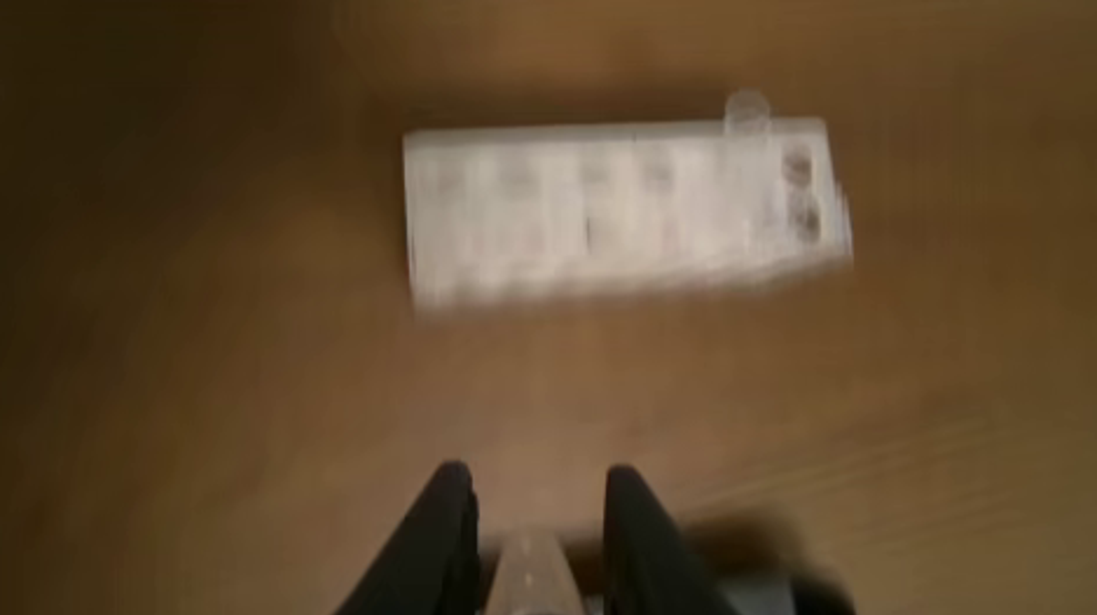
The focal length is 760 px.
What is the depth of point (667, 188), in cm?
30.4
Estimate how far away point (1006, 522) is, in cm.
38.8
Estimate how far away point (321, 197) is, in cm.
37.6
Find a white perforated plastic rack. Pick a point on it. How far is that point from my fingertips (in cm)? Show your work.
Where the fingertips would meet: pixel (540, 509), depth ≈ 9.6 cm
White perforated plastic rack: pixel (691, 204), depth ≈ 30.6 cm
Forward = object depth - fingertip depth = 30.6 - 9.6 = 21.0 cm
Right of the fingertips ≈ 6.1 cm
Down from the fingertips ≈ -4.5 cm
Straight-line distance = sqrt(forward^2 + right^2 + down^2) = sqrt(21.0^2 + 6.1^2 + (-4.5)^2) = 22.3 cm
